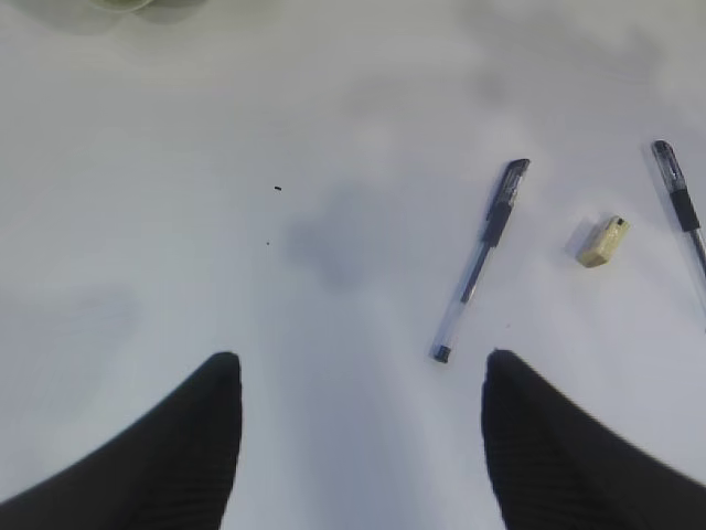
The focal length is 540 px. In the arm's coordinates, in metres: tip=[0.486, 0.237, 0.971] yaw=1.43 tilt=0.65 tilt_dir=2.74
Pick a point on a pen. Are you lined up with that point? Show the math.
Pen: pixel (503, 201)
Where the gripper would land if lowered vertically: (289, 389)
Error right in the picture ≈ 0.135 m
Error up in the picture ≈ 0.121 m
Picture right, in the arm's axes = (cos(yaw), sin(yaw)) = (cos(1.43), sin(1.43)) = (0.140, 0.990)
Picture up, in the arm's axes = (-sin(yaw), cos(yaw)) = (-0.990, 0.140)
Move = error right · picture right + error up · picture up = 0.135 · (0.140, 0.990) + 0.121 · (-0.990, 0.140) = (-0.101, 0.151) m
New position = tip + move = (0.486, 0.237) + (-0.101, 0.151) = (0.385, 0.388) m
Distance to move = √((-0.101)² + 0.151²) = 0.182 m
Lined up (within 0.02 m)? 0.182 ≥ 0.02, so no
